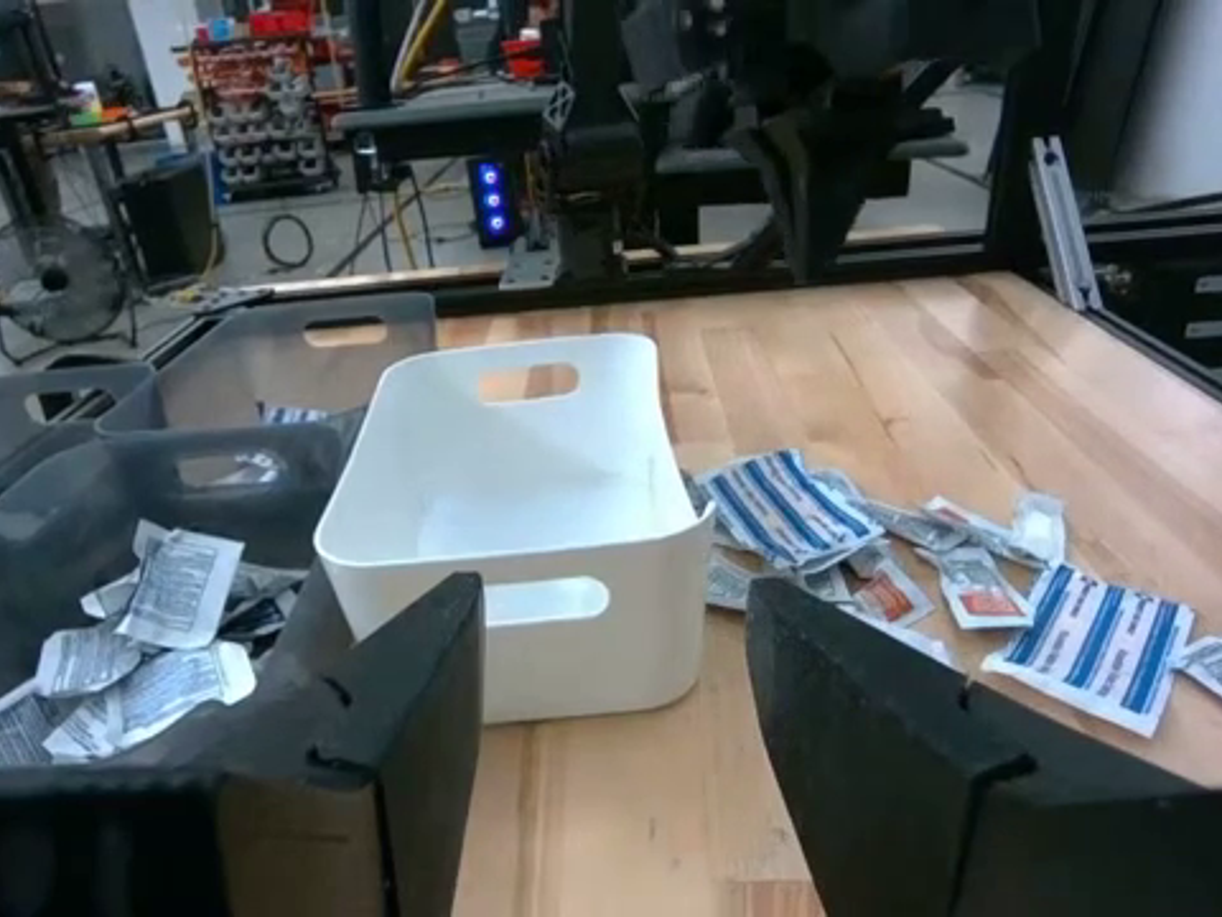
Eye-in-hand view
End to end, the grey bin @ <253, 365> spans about 174 millimeters.
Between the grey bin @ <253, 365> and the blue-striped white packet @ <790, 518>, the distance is 367 millimeters.
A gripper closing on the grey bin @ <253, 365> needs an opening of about 67 millimeters.
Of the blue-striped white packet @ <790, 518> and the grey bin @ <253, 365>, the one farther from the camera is the grey bin.
